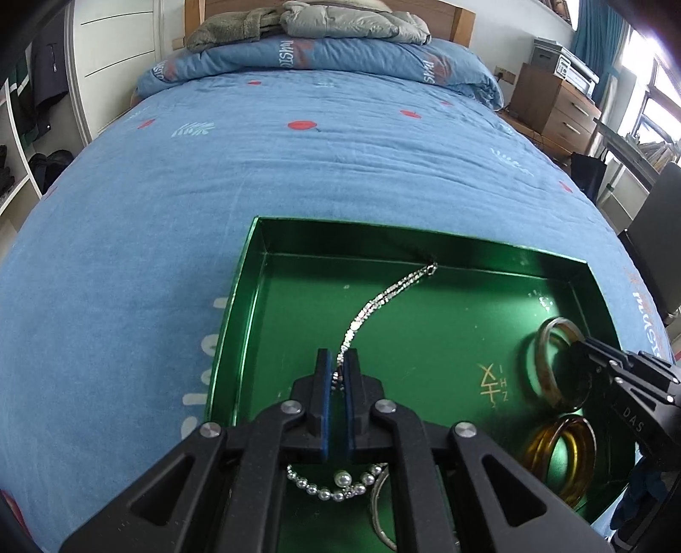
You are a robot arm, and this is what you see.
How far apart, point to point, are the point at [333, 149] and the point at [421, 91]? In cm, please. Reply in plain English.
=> The real-world distance between the point at [333, 149] and the point at [421, 91] is approximately 62.3 cm.
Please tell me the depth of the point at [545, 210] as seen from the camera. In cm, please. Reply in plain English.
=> The point at [545, 210] lies at roughly 28.4 cm from the camera.
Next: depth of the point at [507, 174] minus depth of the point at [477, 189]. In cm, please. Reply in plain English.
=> Subtracting the depth of the point at [477, 189] from that of the point at [507, 174] gives 5.4 cm.
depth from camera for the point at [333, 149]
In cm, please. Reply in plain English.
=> The camera is separated from the point at [333, 149] by 28.1 cm.
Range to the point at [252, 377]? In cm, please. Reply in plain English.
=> The point at [252, 377] lies at roughly 12.8 cm from the camera.
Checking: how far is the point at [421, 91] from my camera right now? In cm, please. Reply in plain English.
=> The distance between the lens and the point at [421, 91] is 62.0 cm.
